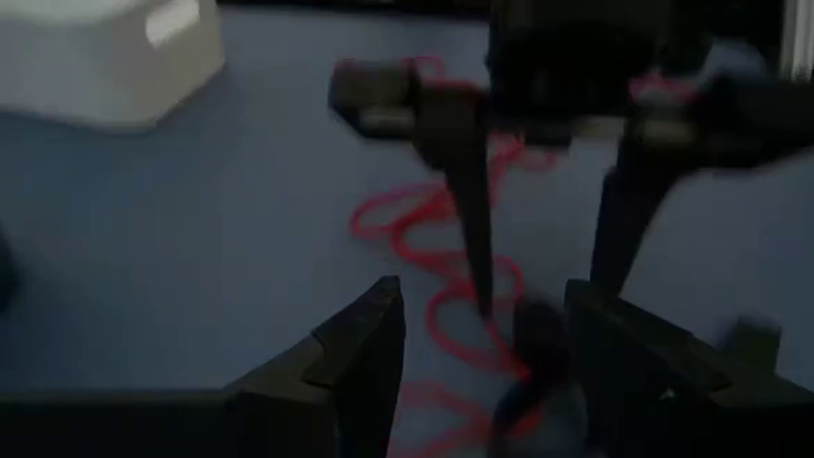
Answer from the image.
[request] left or right of the jaws: the white basket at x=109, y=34
[reply] Left.
[request] distance from camera to the white basket? Use centimetres.
[reply] 27.2 centimetres.
